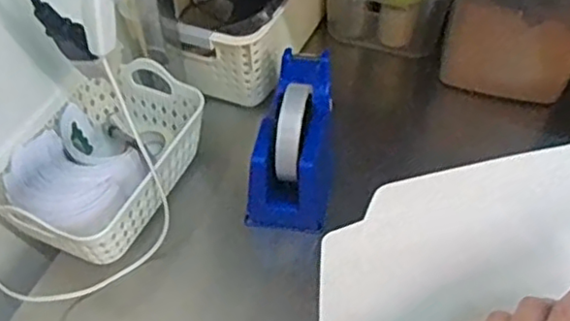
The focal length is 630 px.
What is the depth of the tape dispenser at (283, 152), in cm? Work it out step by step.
Endpoints: (299, 54), (285, 230)
Physical size: about 16.8 cm
Size in pixels = sqrt((299 - 285)^2 + (230 - 54)^2) = 177 px
Depth = focal length * physical size / size in pixels = 630 * 16.8 / 177 = 59.8 cm
